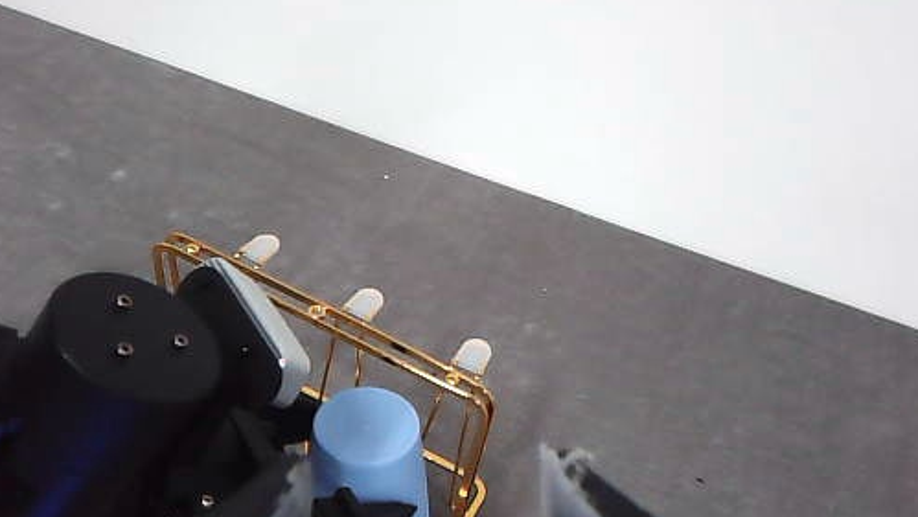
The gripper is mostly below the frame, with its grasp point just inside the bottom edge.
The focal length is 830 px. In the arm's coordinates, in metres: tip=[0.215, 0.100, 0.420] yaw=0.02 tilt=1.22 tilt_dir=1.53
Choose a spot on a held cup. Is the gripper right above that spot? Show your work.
Held cup: at (374, 488)
Where the gripper would land: below the picture
Offset right in the picture ≈ 0.002 m
Offset up in the picture ≈ 0.126 m
Picture right, in the arm's axes = (cos(yaw), sin(yaw)) = (cos(0.02), sin(0.02)) = (1.000, 0.020)
Picture up, in the arm's axes = (-sin(yaw), cos(yaw)) = (-0.020, 1.000)
Move = offset right × picture right + offset up × picture up = 0.002 × (1.000, 0.020) + 0.126 × (-0.020, 1.000) = (-0.001, 0.126) m
Goal = tip + move = (0.215, 0.100) + (-0.001, 0.126) = (0.214, 0.226) m
Distance to move = √((-0.001)² + 0.126²) = 0.126 m
Lined up (within 0.02 m)? 0.126 ≥ 0.02, so no
